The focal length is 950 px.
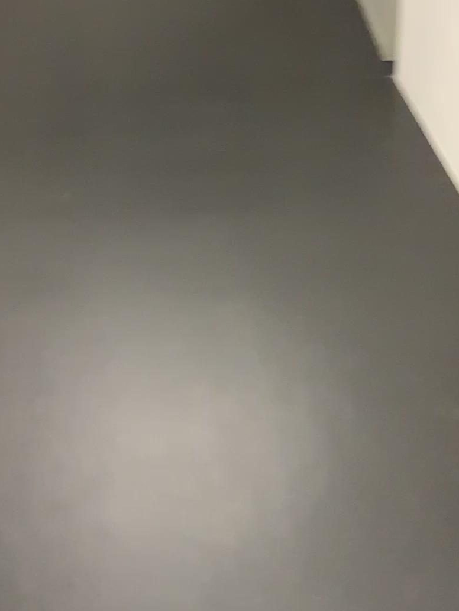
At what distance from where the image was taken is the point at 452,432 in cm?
187

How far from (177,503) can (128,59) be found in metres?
2.10

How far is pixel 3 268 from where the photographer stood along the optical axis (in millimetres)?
2423

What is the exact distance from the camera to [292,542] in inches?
66.5

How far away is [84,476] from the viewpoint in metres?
1.85

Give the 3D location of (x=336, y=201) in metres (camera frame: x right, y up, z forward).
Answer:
(0.29, 0.29, 2.59)

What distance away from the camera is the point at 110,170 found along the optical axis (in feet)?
9.17

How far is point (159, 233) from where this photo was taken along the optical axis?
2.52 meters

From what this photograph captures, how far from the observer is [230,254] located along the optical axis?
2.41 meters

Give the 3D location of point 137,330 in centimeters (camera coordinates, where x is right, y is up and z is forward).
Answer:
(-21, -6, 219)

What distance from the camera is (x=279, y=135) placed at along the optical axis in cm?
292

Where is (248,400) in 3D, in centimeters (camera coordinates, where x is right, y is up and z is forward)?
(4, -20, 198)

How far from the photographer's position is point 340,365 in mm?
2046
